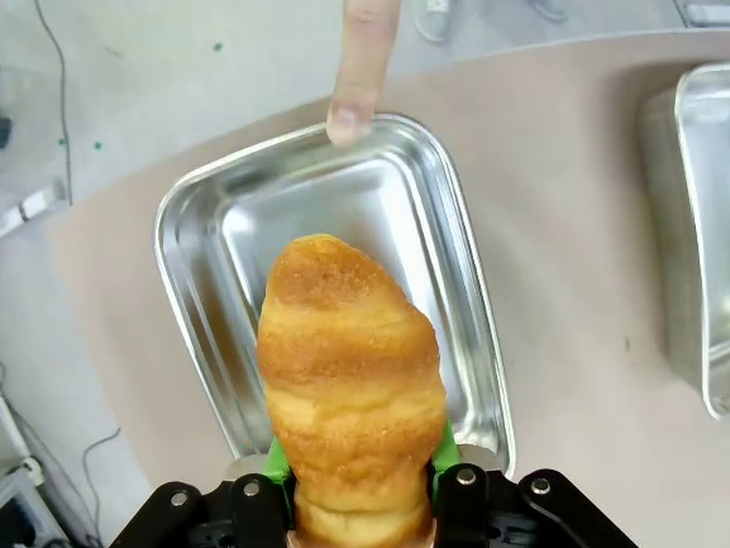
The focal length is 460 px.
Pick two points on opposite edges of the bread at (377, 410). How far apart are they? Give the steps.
Actual size ≈ 4.6 cm
Opposite edges: (270, 417), (447, 406)
Size in the image = sqrt((447 - 270)^2 + (417 - 406)^2) = 177 px
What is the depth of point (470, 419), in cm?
23.7
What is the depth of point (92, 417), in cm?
133.8
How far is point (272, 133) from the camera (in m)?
0.221
